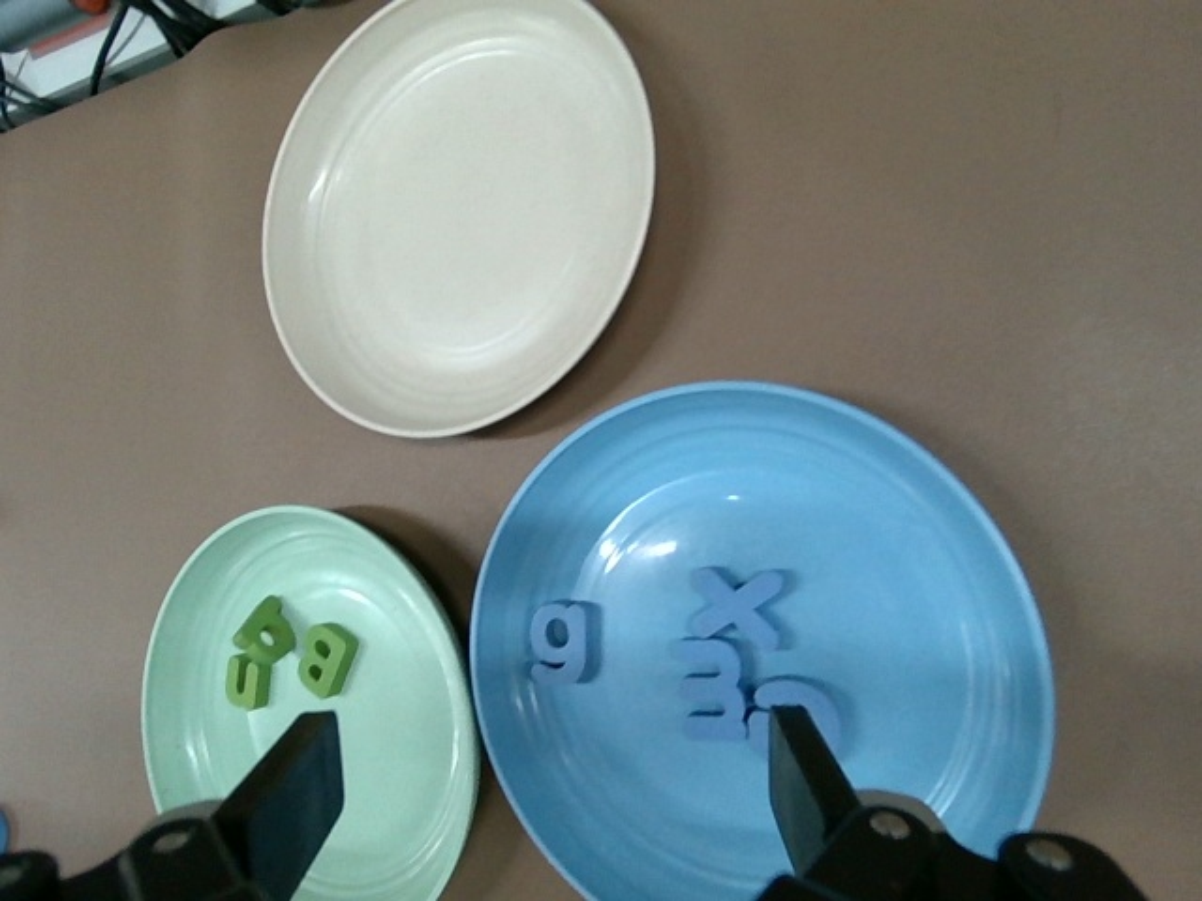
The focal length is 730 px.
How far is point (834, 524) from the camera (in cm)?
24.8
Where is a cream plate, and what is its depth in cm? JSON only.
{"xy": [457, 216], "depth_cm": 33.5}
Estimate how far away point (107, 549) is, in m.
0.434
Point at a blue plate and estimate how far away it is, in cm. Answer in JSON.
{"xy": [733, 549], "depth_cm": 26.4}
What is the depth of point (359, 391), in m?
0.341
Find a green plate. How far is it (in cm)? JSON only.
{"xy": [410, 749], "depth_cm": 32.8}
